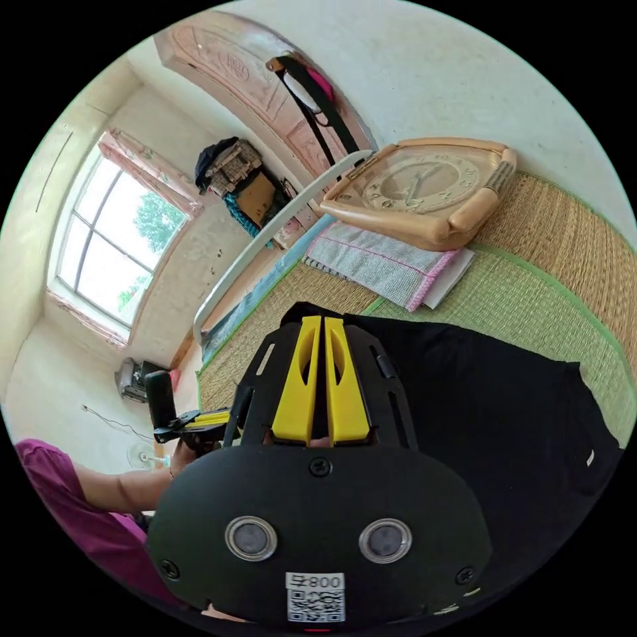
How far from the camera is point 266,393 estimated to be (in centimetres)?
7.1

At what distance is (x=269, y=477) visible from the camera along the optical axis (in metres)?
0.040

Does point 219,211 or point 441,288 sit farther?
point 219,211

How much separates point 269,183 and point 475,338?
7.101 ft

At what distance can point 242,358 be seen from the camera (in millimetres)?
432

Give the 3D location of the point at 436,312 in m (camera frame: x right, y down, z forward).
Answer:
(0.156, -0.014, 0.219)

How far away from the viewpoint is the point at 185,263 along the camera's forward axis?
2.128 m

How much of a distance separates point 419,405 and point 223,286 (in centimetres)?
58.0

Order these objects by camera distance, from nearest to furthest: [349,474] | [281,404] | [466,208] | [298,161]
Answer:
1. [349,474]
2. [281,404]
3. [466,208]
4. [298,161]

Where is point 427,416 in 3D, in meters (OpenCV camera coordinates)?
(0.117, 0.101, 0.167)

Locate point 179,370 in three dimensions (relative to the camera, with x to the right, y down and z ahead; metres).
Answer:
(-2.484, 0.838, 2.652)

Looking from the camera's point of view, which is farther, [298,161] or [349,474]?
[298,161]

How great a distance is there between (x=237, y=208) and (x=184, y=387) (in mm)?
2596

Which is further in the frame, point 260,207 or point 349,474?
point 260,207

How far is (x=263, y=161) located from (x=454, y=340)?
206.8 cm

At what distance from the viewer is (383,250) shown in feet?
0.992

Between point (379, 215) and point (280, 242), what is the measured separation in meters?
1.739

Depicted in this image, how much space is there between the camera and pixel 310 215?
1602mm

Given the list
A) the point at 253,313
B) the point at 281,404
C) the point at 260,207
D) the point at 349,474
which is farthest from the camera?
the point at 260,207

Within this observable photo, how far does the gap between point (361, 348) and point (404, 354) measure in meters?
0.149

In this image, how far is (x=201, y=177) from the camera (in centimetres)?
109.5

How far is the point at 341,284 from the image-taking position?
1.132ft

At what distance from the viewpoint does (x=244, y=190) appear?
1485 millimetres
